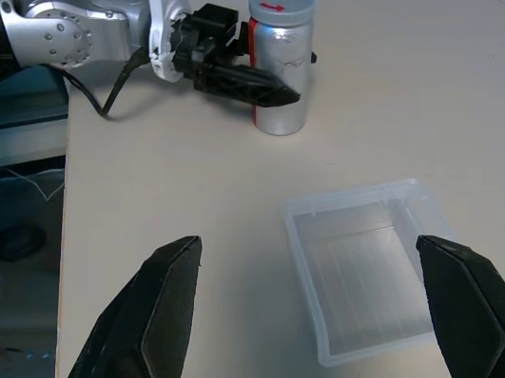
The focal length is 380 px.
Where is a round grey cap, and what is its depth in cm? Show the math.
Position in the image: (286, 13)
Endpoints: (250, 13), (313, 13)
Span in pixels = 313 - 250 = 63 px
Physical span ≈ 5.0 cm
Depth = focal length * physical span / span in pixels = 380 * 5.0 / 63 = 30.2 cm
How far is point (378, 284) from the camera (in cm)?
26.0
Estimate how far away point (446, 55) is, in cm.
46.7
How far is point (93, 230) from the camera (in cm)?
28.8
